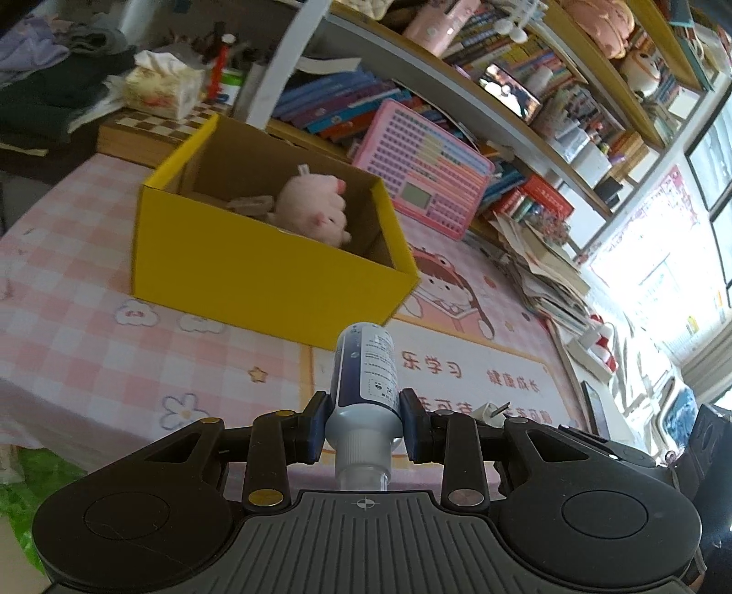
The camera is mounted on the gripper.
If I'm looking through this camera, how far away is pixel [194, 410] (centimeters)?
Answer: 23.6 centimeters.
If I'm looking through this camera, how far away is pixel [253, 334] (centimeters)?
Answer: 31.5 centimeters.
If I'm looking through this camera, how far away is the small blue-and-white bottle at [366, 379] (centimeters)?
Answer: 13.3 centimeters.
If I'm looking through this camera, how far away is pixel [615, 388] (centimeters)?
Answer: 144.2 centimeters.
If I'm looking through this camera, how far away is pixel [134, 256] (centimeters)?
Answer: 23.2 centimeters.
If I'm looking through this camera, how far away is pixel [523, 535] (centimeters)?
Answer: 4.7 centimeters.
